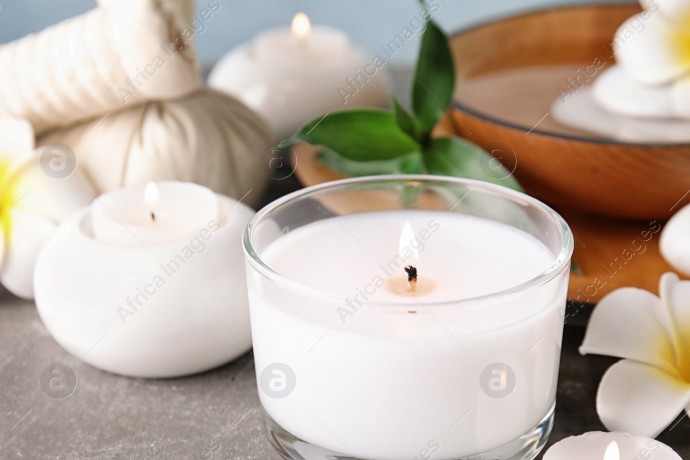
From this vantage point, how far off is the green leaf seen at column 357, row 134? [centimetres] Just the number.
49.1
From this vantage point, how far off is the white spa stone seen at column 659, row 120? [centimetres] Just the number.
48.0
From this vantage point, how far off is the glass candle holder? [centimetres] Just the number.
35.1
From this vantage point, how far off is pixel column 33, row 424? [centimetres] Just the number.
41.2
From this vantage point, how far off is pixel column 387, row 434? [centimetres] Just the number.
36.0
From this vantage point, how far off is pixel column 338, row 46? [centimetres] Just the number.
62.1
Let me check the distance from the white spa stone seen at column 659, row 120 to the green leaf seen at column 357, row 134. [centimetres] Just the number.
11.1
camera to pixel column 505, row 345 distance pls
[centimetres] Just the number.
35.6
